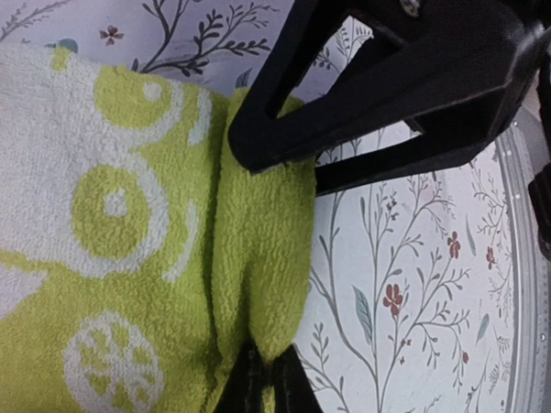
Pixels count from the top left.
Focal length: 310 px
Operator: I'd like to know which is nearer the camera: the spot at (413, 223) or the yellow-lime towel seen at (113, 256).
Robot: the yellow-lime towel seen at (113, 256)
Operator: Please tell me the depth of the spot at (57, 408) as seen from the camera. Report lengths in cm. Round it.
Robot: 6 cm
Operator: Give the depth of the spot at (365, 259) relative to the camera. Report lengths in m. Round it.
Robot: 0.14 m
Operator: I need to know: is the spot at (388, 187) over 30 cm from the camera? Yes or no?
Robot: no
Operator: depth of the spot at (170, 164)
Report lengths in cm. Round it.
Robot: 10 cm
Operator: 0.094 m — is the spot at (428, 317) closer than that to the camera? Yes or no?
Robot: no
